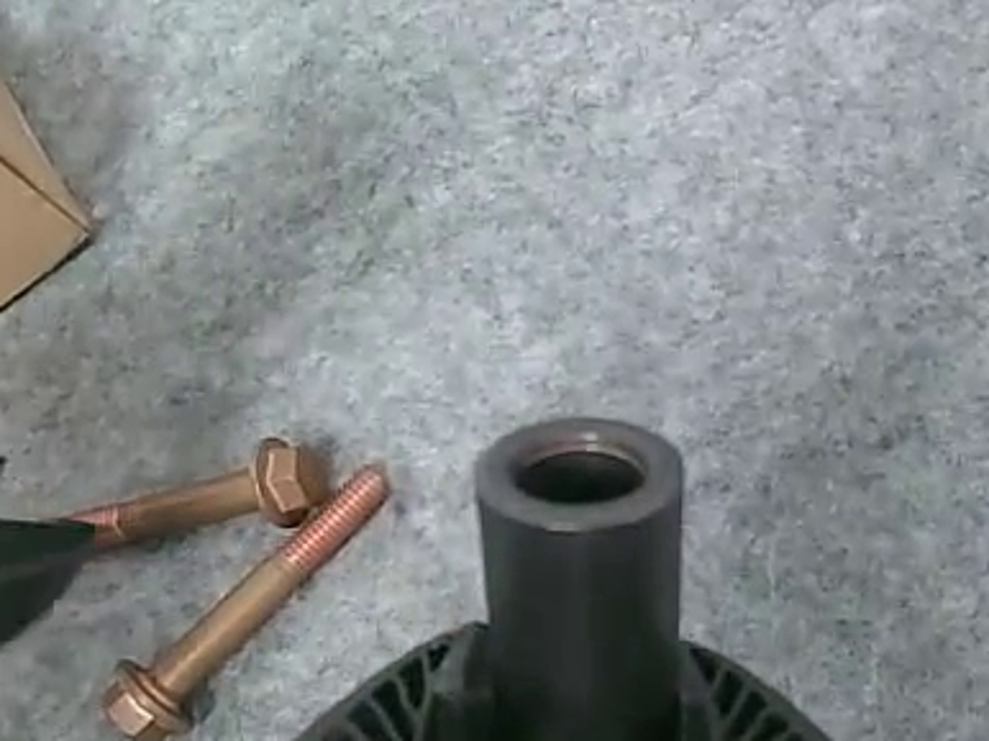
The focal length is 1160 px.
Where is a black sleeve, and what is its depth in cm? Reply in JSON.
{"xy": [575, 580], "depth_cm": 10.9}
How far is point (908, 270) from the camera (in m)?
0.252
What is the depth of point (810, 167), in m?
0.267
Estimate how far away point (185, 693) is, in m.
0.245
